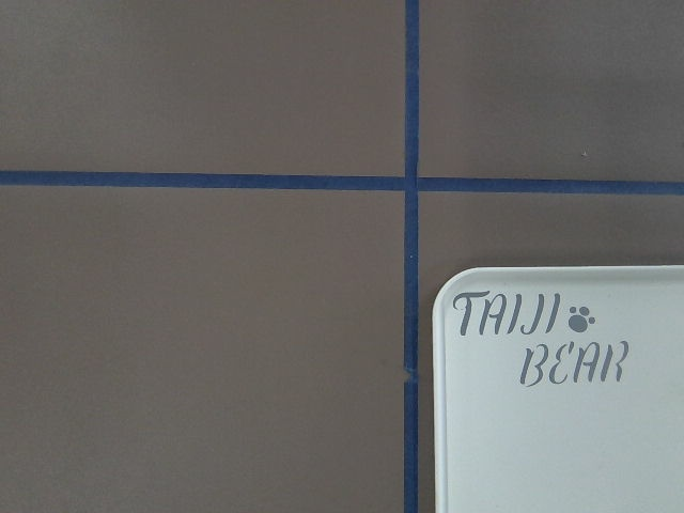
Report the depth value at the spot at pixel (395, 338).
0.353m from the camera.
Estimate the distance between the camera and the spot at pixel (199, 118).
I'd estimate 0.347m.
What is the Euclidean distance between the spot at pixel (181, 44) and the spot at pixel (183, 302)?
I'd say 0.181m.
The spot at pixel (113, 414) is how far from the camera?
Close to 0.340m.
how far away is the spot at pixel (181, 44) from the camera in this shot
The depth is 0.348m.
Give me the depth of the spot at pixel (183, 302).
0.345m, roughly.
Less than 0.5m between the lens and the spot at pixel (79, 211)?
Yes.
